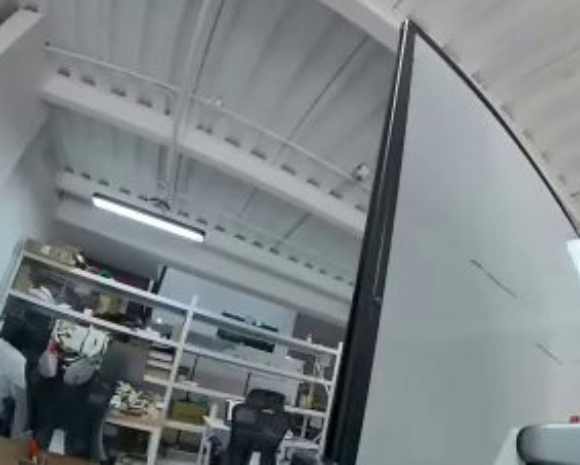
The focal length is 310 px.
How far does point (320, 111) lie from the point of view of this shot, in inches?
97.1
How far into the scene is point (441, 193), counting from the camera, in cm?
35.9
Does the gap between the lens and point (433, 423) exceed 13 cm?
Yes.
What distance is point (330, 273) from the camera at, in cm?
495.7
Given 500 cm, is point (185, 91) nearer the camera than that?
Yes.
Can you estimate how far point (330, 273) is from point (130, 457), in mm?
3740
